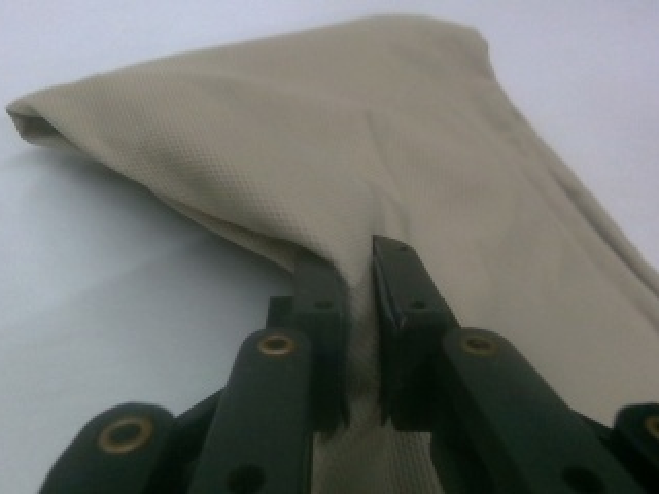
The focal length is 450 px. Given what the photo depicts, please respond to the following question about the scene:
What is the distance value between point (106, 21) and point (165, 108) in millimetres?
99

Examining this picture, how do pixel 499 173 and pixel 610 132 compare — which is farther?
pixel 610 132

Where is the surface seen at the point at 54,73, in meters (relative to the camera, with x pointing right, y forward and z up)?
(-0.097, 0.153, 0.062)

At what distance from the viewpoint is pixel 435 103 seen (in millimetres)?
185

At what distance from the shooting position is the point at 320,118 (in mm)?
152

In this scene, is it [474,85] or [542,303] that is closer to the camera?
[542,303]

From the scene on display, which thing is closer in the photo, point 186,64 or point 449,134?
point 186,64

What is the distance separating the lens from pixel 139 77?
112mm

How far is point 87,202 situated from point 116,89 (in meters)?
0.044

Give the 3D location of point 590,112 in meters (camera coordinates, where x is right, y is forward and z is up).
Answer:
(0.142, 0.250, 0.074)

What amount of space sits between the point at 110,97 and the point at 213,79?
0.033 meters

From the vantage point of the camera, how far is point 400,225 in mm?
141

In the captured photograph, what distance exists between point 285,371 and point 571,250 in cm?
14.4

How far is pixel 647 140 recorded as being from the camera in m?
0.254

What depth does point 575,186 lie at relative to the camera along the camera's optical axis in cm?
19.1

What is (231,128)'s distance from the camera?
4.33 inches

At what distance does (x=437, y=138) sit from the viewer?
0.174 meters
